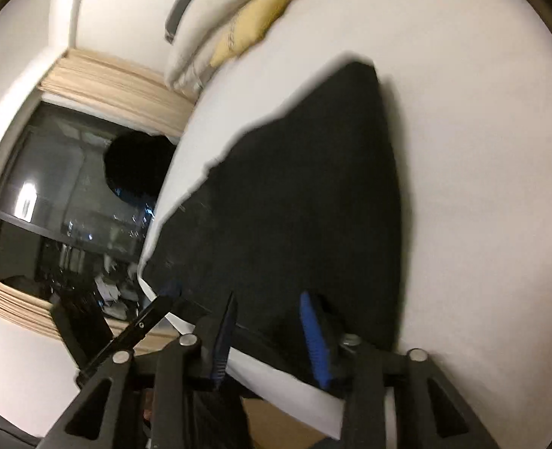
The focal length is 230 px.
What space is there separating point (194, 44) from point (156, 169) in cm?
110.9

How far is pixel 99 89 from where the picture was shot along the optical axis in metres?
1.640

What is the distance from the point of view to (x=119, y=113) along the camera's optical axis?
1815mm

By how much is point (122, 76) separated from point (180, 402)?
298.3 centimetres

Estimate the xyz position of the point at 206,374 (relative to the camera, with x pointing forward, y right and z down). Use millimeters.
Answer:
(58, -21, 46)

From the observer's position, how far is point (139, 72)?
1.916m

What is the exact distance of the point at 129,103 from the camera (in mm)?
1874

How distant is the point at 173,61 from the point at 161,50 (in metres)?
0.950

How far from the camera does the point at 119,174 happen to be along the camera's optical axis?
162.3 cm

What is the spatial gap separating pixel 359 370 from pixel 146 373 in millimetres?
68

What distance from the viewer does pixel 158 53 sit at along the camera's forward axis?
1793 mm

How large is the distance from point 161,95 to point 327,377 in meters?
2.833

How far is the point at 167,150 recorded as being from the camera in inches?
74.53

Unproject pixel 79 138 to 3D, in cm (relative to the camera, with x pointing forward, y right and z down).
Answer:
(183.8, -225.1, -104.2)

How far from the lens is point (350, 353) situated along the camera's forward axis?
0.069m

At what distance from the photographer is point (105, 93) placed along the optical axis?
1.689 m

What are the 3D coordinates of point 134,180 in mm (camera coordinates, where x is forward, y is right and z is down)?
(1705, -1200, -387)

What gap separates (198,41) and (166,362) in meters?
1.735
